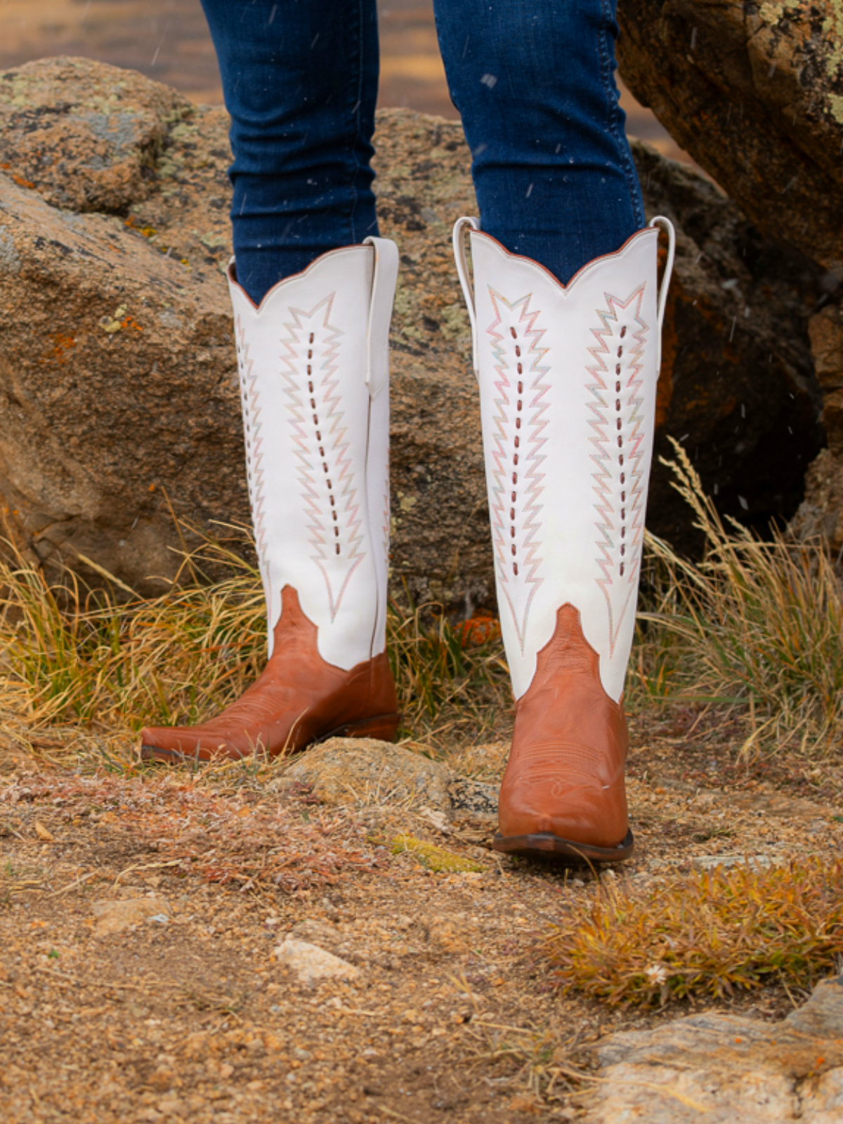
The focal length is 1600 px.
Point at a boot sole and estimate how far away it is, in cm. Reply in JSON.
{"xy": [348, 730], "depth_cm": 122.1}
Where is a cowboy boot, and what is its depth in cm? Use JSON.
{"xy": [567, 520], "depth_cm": 101.9}
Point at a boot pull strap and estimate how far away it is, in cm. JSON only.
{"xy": [466, 279], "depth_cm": 109.3}
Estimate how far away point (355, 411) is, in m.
1.19
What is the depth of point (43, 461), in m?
1.47
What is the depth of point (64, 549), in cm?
150.9
